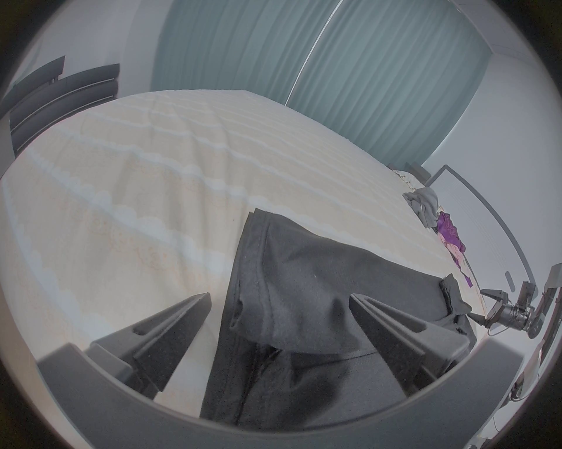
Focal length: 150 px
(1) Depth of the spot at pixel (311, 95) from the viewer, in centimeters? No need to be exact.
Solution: Approximately 108 cm.
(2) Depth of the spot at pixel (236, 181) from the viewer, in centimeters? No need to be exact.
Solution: Approximately 17 cm.
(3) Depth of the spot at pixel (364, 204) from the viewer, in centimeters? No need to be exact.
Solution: Approximately 29 cm.
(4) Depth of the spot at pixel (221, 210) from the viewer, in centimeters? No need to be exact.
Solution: Approximately 13 cm.
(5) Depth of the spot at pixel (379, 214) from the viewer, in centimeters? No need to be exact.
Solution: Approximately 29 cm.
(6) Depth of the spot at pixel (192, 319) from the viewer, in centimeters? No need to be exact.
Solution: Approximately 7 cm.
